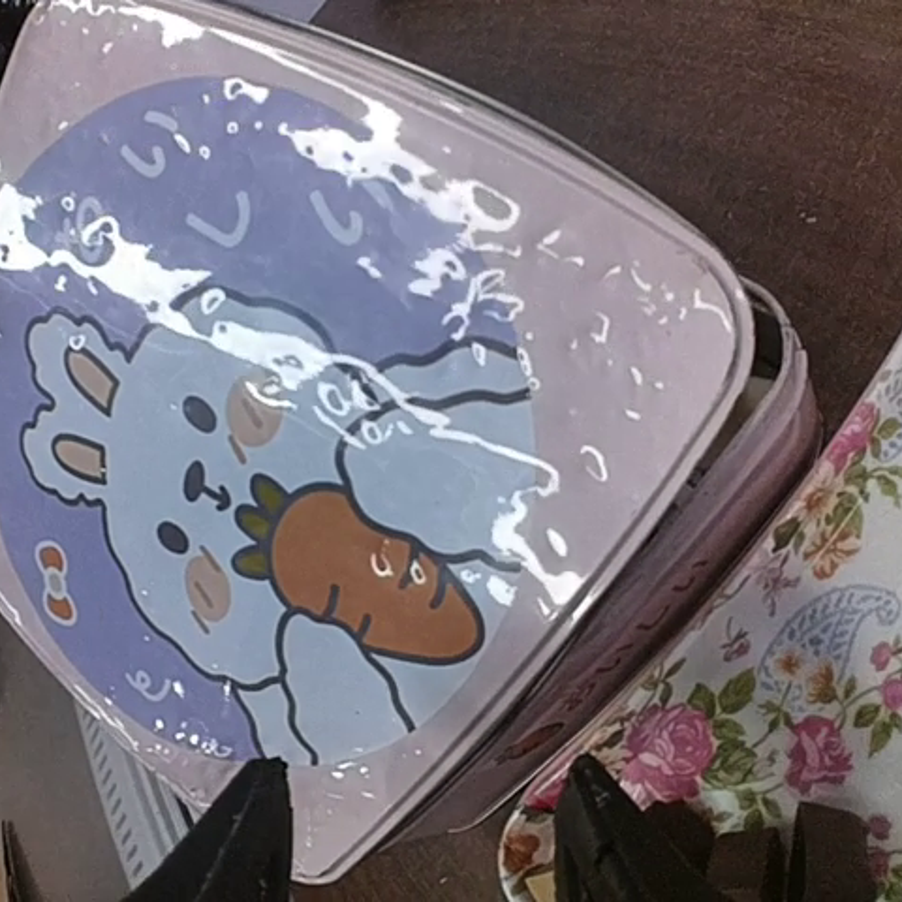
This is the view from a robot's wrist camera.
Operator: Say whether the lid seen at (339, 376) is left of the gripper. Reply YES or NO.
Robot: YES.
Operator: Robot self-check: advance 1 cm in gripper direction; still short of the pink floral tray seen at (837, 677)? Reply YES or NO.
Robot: YES.
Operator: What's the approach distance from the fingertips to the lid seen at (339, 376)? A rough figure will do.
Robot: Roughly 5 cm.
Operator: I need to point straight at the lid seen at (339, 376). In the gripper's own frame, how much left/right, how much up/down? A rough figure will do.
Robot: Left 1 cm, then up 5 cm.
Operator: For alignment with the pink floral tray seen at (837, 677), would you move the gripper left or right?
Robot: Right.
